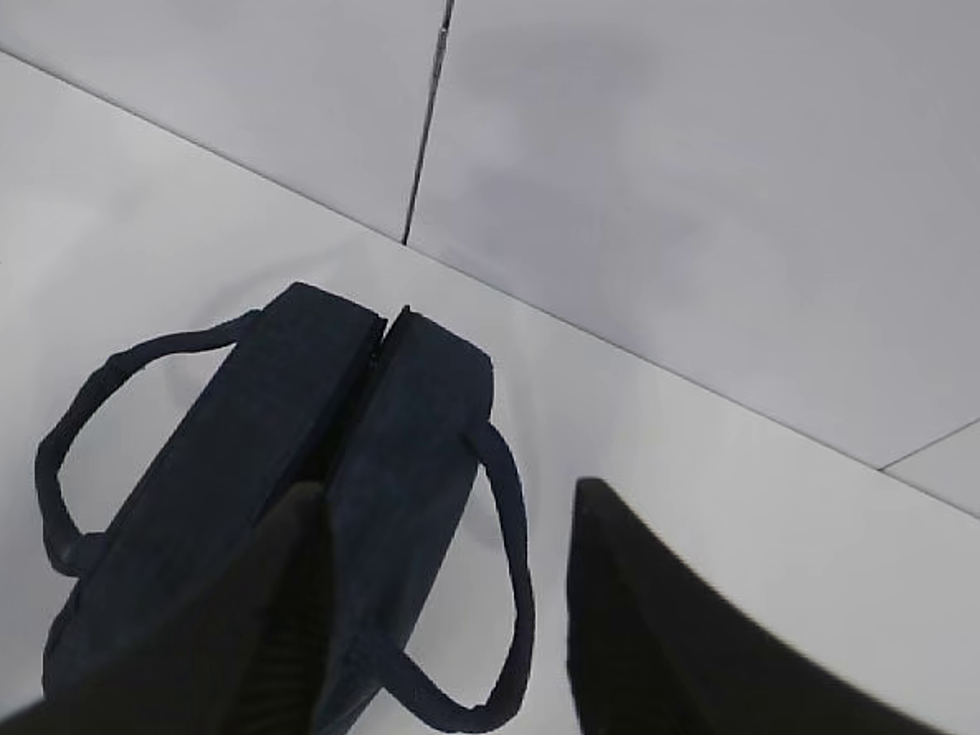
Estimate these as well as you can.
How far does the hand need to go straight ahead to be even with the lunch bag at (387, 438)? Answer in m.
0.229 m forward.
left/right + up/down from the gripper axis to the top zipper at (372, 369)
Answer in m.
Move 0.032 m left and 0.093 m down.
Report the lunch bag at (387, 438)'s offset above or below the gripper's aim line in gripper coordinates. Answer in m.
Go 0.112 m down.
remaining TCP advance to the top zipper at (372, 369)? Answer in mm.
Estimated 266 mm.
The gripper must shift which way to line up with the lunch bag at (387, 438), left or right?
Easy: left.
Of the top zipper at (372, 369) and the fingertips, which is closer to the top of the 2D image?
The top zipper at (372, 369) is nearer the top of the 2D image than the fingertips.
